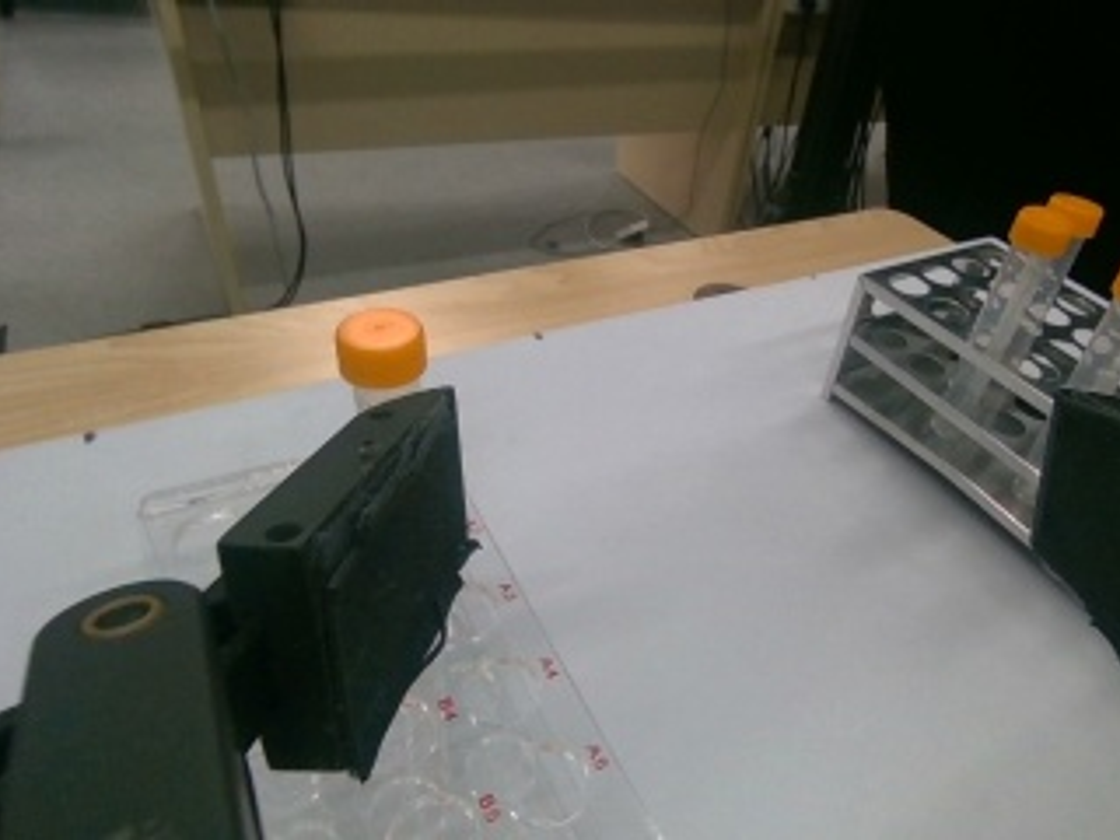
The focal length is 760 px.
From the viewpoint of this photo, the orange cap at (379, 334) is 7 inches away.
